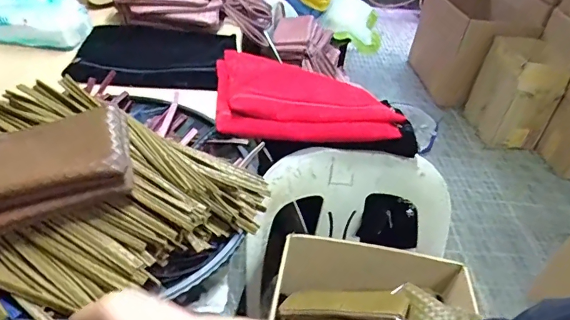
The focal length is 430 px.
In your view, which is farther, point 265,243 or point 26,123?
point 265,243

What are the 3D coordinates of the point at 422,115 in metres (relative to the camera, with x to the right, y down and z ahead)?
(0.733, -0.239, 2.309)

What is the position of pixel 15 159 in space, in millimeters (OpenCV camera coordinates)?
(-296, 0, 475)

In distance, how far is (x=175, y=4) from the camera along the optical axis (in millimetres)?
961

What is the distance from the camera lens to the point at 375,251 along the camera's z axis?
810 mm

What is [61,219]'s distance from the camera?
19.42 inches

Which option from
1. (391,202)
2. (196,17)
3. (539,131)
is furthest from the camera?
(539,131)

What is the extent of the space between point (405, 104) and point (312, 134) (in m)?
1.82

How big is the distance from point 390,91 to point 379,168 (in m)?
1.96

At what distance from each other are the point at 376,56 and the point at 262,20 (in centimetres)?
174.4

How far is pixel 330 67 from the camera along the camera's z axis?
130.9 cm

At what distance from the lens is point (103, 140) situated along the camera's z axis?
1.606ft

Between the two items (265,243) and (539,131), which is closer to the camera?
(265,243)

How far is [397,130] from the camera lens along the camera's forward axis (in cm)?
77.4

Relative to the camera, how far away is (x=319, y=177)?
0.78m

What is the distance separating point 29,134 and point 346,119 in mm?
481

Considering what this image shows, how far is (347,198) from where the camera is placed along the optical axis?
829 millimetres

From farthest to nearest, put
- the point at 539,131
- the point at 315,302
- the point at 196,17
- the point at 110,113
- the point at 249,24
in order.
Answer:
the point at 539,131
the point at 249,24
the point at 196,17
the point at 315,302
the point at 110,113

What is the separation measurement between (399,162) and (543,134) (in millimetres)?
1678

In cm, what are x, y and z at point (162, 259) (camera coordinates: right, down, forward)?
(-14.4, 11.6, 50.5)

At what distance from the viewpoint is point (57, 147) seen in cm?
48.5

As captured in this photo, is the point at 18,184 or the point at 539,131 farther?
the point at 539,131

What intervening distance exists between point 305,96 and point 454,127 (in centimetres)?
157.4
